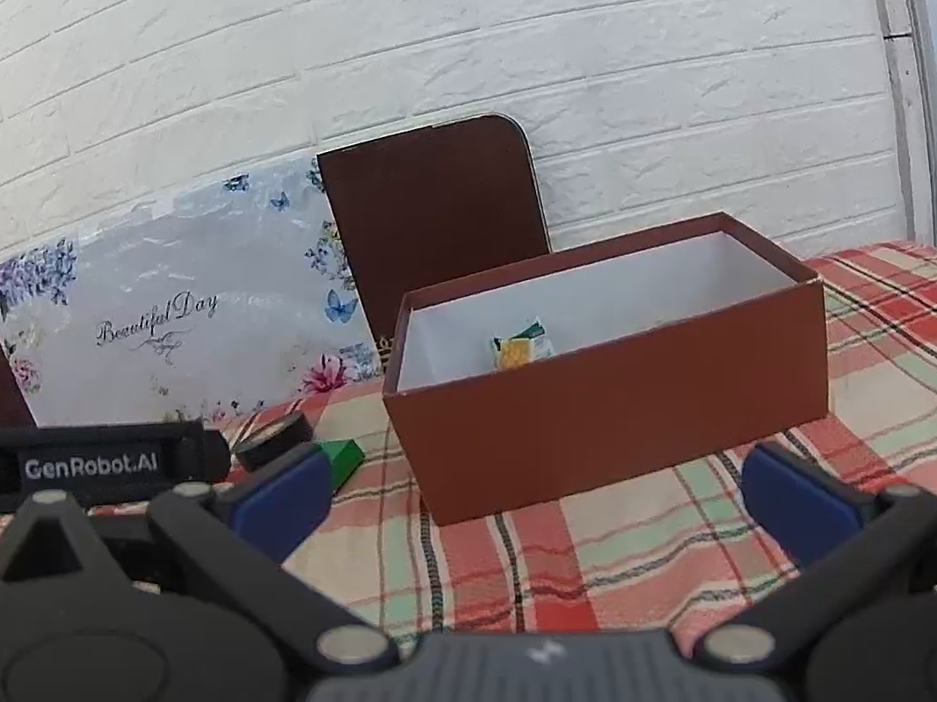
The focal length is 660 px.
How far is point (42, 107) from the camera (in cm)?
53.8
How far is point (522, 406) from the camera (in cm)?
36.5
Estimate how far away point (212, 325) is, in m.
0.610
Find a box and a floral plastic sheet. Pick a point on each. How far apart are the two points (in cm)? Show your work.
Box: at (687, 332), depth ≈ 36.0 cm
Floral plastic sheet: at (214, 305), depth ≈ 60.5 cm
Offset in the image plane ≈ 41.6 cm
Depth offset = 60.5 − 36.0 = 24.5 cm
Total distance = √(offset in the image plane² + depth offset²) = √(41.6² + 24.5²) = 48.3 cm
